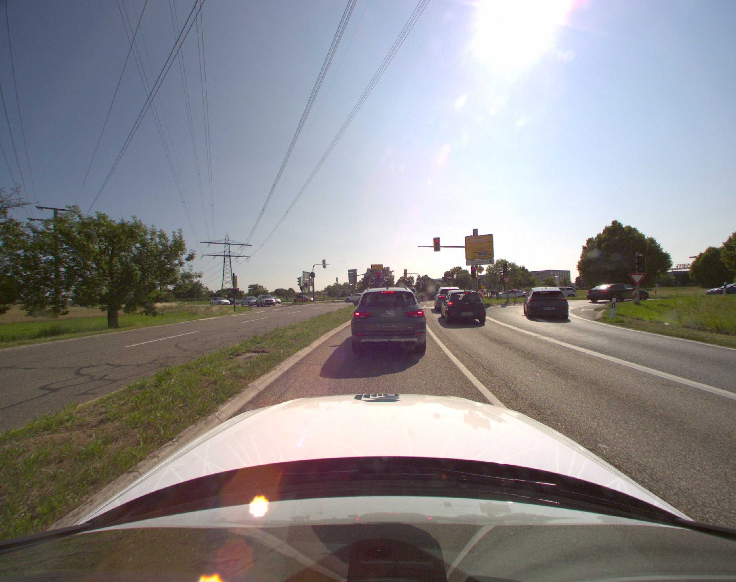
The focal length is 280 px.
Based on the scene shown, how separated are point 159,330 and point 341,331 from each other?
25.2ft

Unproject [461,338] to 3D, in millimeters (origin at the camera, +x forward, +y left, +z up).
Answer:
(8508, -2726, -1486)

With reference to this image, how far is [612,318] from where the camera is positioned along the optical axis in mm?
12110

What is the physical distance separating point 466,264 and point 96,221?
2601 centimetres

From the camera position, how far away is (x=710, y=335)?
828cm

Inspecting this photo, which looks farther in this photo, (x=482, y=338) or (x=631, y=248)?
(x=631, y=248)

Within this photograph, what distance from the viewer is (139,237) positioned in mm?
13896

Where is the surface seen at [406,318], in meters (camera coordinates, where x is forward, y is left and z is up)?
(6.08, -0.74, -0.64)

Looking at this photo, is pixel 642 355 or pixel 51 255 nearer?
pixel 642 355

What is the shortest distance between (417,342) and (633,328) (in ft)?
30.3

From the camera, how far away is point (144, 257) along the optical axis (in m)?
15.1

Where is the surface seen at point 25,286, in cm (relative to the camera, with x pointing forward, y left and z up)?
(1094, 1379, 10)

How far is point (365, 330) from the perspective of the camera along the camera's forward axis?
245 inches

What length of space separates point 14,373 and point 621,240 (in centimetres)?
5149

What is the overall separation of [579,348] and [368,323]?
17.2 ft

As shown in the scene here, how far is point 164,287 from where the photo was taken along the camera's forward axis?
1852 centimetres

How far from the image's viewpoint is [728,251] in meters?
33.7

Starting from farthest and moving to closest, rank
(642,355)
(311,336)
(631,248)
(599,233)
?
1. (599,233)
2. (631,248)
3. (311,336)
4. (642,355)

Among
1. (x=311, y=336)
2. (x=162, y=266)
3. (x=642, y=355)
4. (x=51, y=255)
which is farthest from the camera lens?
(x=162, y=266)

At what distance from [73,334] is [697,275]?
111 meters

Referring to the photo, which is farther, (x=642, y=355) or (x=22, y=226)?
(x=22, y=226)

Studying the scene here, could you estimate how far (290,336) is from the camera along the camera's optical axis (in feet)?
26.8

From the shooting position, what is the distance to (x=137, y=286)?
46.4 ft
